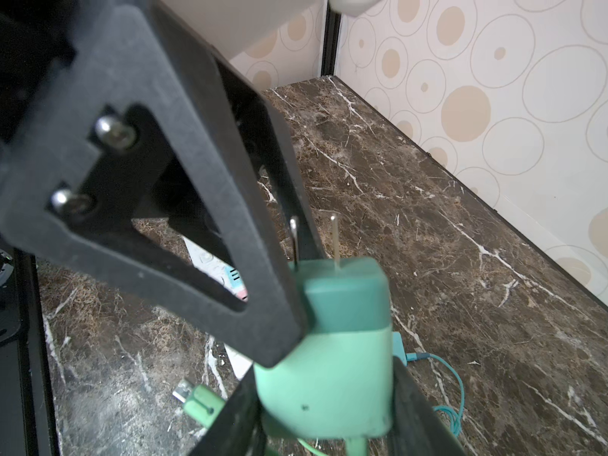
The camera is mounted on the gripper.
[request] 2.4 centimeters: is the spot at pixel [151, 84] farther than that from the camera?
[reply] Yep.
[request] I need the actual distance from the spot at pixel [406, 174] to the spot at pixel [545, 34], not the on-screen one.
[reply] 28.9 centimeters.
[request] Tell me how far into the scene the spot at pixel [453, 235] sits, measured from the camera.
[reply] 45.3 centimeters.
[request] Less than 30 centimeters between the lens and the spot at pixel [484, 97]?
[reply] Nope.
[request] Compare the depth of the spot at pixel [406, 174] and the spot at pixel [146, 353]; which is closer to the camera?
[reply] The spot at pixel [146, 353].
